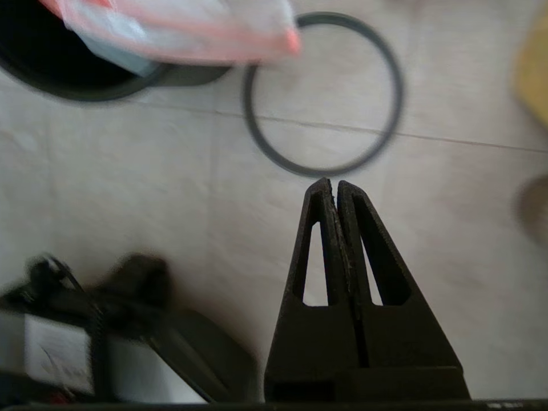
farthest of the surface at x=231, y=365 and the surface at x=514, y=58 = the surface at x=231, y=365
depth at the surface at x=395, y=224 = 60 cm
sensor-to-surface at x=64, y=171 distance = 69 cm
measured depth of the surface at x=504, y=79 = 51 cm
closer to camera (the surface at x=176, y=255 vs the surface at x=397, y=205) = the surface at x=397, y=205
